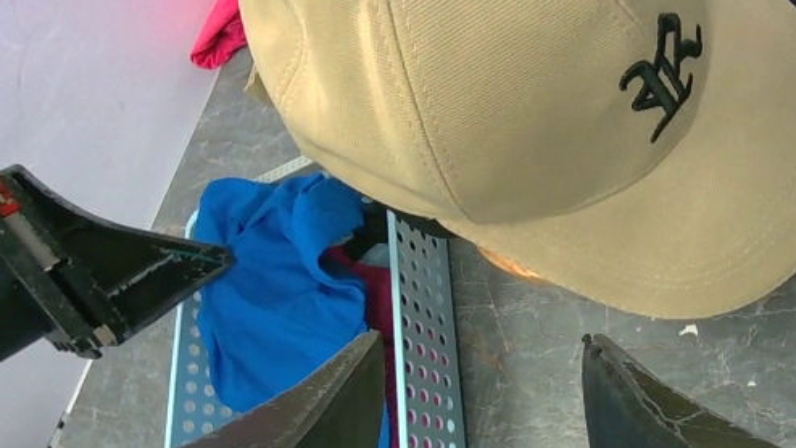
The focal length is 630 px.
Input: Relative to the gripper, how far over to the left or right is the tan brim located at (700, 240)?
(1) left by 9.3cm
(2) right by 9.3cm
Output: (2) right by 9.3cm
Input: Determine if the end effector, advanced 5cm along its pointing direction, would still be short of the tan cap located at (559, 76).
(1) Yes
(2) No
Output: (1) Yes
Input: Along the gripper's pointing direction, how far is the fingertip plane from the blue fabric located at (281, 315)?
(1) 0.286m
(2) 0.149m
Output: (2) 0.149m
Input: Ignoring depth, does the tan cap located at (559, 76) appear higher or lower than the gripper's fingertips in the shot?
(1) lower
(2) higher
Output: (2) higher
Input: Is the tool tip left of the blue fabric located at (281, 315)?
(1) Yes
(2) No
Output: (2) No
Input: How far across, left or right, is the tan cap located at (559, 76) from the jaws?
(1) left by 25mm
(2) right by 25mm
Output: (2) right by 25mm
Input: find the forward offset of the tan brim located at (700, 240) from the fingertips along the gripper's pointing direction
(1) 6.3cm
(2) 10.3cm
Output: (2) 10.3cm
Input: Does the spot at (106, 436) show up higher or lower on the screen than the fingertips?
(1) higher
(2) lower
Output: (2) lower
